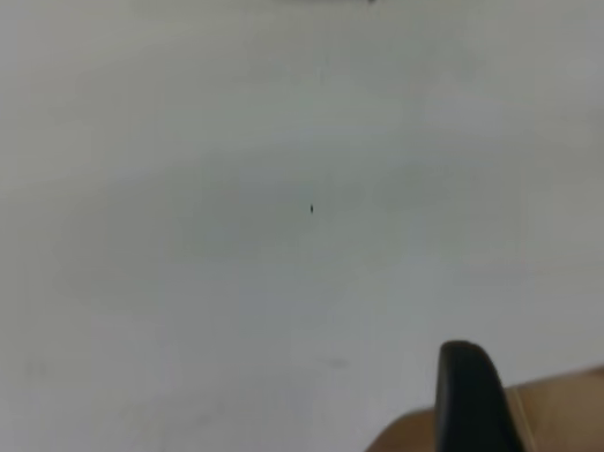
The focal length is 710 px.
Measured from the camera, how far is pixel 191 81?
0.480 meters

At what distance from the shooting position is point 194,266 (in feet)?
1.411

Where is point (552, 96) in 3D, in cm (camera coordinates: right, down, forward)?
(17.3, -9.0, 48.7)

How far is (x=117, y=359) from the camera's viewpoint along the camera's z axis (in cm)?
40.7

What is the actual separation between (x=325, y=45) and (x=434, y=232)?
15.6cm

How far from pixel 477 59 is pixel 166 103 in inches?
8.54

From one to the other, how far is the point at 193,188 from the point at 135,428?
0.489 feet

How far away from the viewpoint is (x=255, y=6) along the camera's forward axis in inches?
19.86

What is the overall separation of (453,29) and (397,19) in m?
0.040

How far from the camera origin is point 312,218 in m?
0.445

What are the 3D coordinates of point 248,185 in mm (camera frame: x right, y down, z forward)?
(-34, -26, 453)

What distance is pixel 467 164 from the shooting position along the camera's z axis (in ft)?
1.523

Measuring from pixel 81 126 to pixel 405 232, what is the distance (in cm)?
22.0

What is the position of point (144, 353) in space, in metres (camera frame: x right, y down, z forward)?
(-0.090, 0.073, 0.408)

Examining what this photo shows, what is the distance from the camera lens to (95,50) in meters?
0.485

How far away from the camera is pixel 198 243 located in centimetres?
43.6

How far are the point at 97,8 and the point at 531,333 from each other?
1.177ft

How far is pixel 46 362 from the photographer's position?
40.5 centimetres
